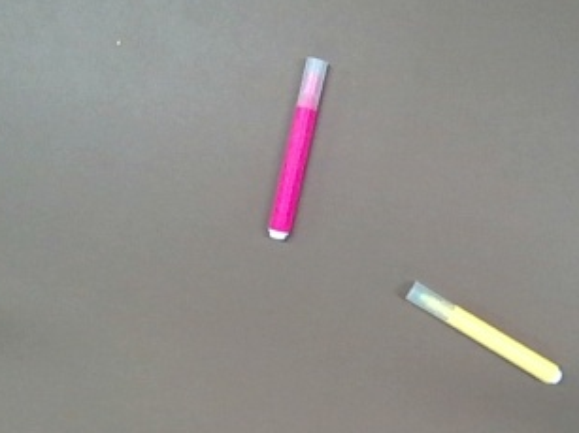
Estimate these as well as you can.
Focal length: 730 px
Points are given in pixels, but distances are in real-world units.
Euclidean point (436, 32)–point (283, 168)	0.147 m.
direct distance point (453, 208)–point (76, 300)	0.299 m.
point (436, 32) depth from viewpoint	0.538 m.
sensor-to-point (163, 287) distance	0.569 m.
range to point (283, 168)	0.549 m.
point (455, 119) depth from viewpoint	0.539 m.
distance from camera to point (210, 108)	0.559 m.
